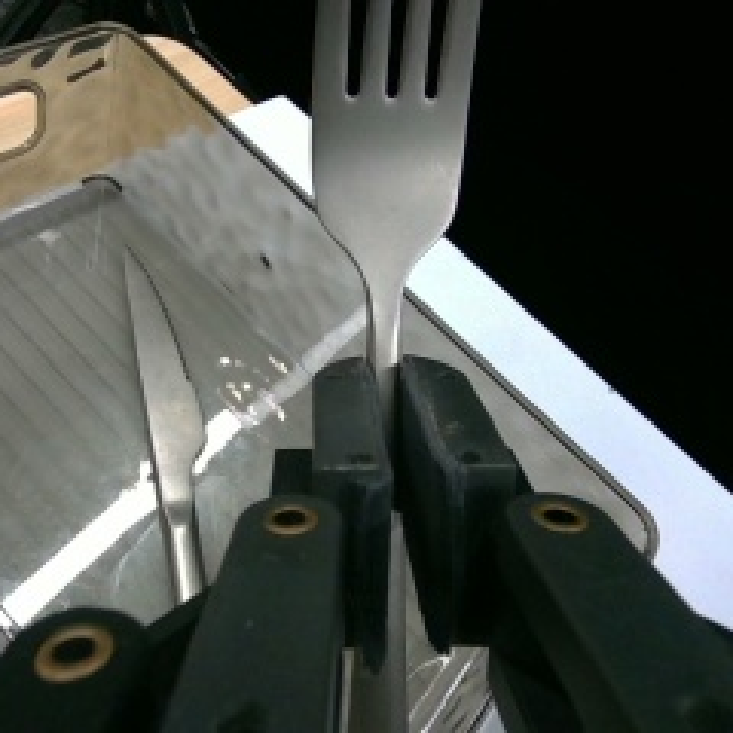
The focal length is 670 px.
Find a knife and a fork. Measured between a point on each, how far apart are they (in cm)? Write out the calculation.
Knife: pixel (175, 419), depth ≈ 25.2 cm
Fork: pixel (386, 132), depth ≈ 9.2 cm
Gap across the image ≈ 8.5 cm
Depth gap = 25.2 − 9.2 = 16.0 cm
Total distance = √(gap across the image² + depth gap²) = √(8.5² + 16.0²) = 18.1 cm
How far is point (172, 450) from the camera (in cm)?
24.5
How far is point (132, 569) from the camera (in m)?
0.22
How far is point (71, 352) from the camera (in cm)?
25.5
